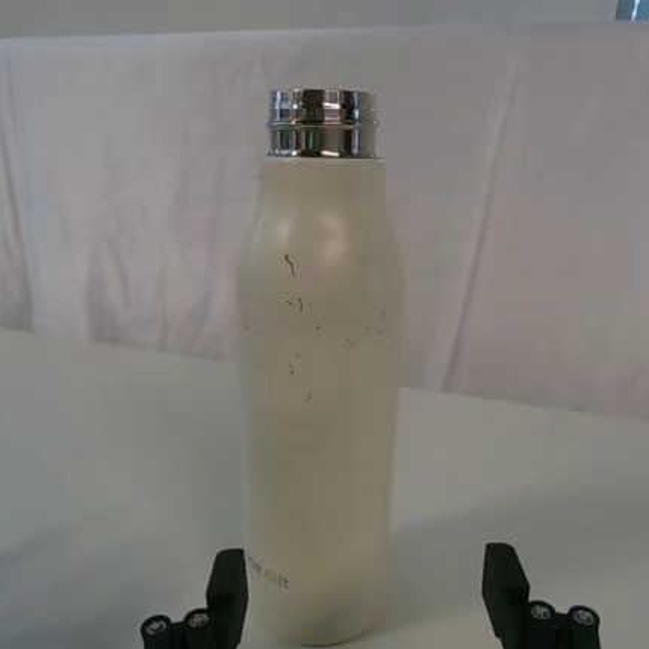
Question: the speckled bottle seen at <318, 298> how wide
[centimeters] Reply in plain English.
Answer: The physical width of the speckled bottle seen at <318, 298> comes out to 6.0 cm.

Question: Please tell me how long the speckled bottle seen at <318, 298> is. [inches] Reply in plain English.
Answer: The longest side of the speckled bottle seen at <318, 298> is approximately 8.7 in.

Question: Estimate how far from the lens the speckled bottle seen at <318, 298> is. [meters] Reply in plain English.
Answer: The depth of the speckled bottle seen at <318, 298> is 0.203 m.

